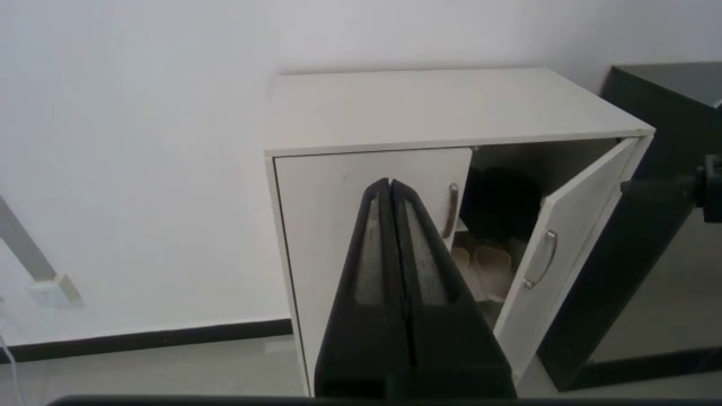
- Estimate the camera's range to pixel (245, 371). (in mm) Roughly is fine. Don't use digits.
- Nine hundred sixty-three millimetres.
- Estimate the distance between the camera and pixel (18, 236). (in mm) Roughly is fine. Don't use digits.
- Seven hundred thirty-two millimetres.
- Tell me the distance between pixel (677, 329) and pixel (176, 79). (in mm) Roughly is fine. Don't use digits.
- One thousand one hundred thirty-nine millimetres.
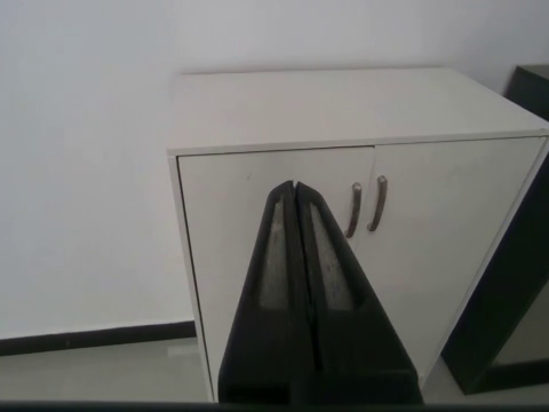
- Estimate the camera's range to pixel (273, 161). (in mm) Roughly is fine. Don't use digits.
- Four hundred thirty millimetres.
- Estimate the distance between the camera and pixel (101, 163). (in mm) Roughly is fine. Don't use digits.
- Six hundred ninety-seven millimetres.
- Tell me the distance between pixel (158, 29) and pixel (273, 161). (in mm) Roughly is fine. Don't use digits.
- Three hundred twenty-eight millimetres.
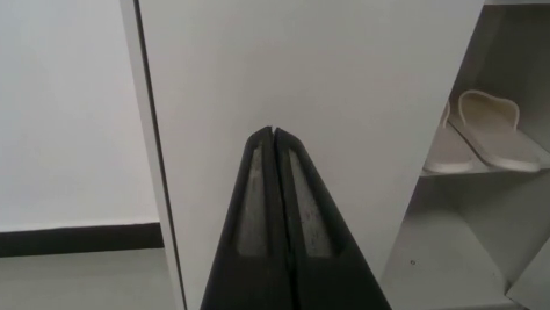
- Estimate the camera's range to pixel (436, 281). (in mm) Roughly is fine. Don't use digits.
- Five hundred eighty-seven millimetres.
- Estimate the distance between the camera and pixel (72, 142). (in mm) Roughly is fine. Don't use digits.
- Five hundred seventy-seven millimetres.
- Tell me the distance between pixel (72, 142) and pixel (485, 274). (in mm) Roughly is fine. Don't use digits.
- Six hundred sixty-six millimetres.
